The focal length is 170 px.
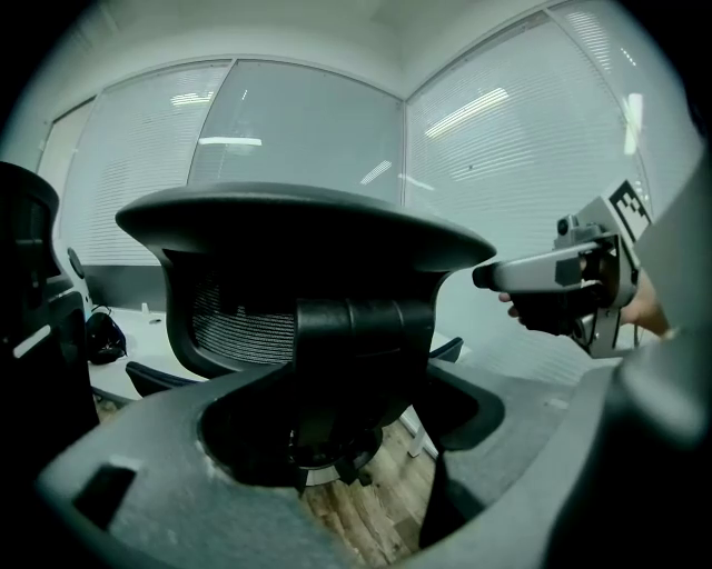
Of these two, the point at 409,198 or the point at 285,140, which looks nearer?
the point at 285,140

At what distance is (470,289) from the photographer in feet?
2.139

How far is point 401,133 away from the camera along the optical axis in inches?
37.30

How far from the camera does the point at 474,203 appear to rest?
1.994 feet

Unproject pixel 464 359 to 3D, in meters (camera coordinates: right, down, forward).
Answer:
(0.492, 0.353, 0.654)

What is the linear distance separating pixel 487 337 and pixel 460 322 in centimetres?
14.4

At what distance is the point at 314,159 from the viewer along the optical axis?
2.533 ft

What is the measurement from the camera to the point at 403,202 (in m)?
1.025

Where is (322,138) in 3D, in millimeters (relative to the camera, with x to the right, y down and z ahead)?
(-197, -814, 762)

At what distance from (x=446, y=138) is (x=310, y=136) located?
739 mm

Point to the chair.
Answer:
[299, 233]

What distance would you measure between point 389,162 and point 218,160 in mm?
991

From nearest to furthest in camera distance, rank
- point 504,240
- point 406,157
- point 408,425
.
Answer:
point 504,240 < point 408,425 < point 406,157

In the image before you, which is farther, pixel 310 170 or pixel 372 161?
pixel 372 161

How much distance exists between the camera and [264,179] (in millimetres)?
693

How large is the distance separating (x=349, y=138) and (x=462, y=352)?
4.136ft

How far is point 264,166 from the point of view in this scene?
68.0 centimetres

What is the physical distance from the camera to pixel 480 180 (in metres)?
0.566
